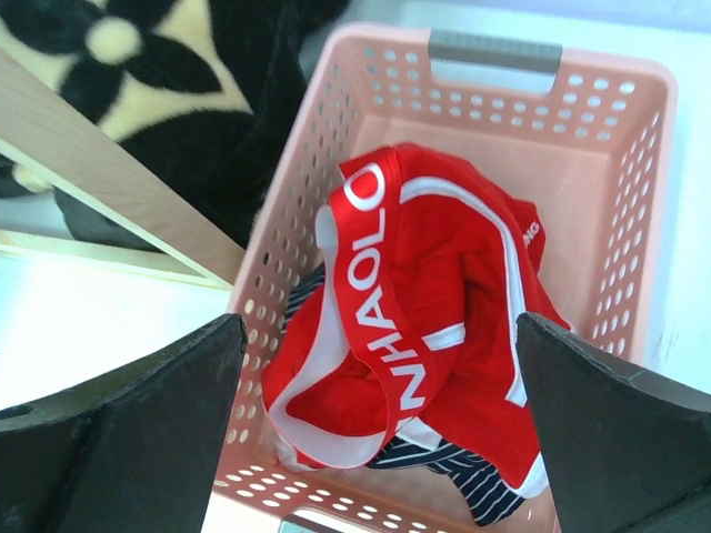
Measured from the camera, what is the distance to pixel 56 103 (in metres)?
0.157

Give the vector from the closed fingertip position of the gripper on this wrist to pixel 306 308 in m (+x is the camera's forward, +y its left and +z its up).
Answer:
(0.114, 0.034, -0.005)

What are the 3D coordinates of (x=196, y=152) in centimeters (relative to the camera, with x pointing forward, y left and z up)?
(26.8, 8.7, 6.2)

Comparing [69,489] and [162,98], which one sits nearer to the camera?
[69,489]

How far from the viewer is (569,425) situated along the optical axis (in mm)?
105

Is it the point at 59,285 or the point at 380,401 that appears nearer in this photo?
the point at 380,401

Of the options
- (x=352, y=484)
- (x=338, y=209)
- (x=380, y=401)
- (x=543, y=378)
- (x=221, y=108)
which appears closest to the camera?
(x=543, y=378)

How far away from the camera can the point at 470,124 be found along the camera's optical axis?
0.349 meters

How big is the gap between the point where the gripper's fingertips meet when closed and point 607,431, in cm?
7.5

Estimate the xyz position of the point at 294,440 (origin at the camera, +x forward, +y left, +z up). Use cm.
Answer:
(22.0, 2.7, -7.9)

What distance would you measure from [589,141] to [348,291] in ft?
0.700

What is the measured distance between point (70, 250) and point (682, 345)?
413 millimetres

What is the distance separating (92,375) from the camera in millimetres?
363

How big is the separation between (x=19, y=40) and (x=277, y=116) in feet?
0.445

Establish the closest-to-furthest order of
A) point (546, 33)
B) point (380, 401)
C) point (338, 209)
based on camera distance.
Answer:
point (338, 209) < point (380, 401) < point (546, 33)

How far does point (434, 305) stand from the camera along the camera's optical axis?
24.6cm

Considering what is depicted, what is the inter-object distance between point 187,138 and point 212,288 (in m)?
0.129

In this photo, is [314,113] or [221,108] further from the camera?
[314,113]

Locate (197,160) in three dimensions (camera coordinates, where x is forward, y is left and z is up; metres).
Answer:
(0.270, 0.087, 0.059)

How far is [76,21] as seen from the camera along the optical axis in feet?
0.759

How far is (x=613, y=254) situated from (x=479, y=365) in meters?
0.119

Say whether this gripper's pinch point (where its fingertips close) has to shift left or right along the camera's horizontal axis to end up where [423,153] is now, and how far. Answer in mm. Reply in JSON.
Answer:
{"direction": "right", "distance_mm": 24}

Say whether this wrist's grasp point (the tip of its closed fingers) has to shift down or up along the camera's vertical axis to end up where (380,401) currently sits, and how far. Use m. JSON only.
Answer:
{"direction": "down", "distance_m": 0.048}

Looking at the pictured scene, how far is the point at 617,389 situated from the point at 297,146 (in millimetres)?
240

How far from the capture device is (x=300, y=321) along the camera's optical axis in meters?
0.264

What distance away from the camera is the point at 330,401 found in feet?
0.791

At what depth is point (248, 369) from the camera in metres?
0.290
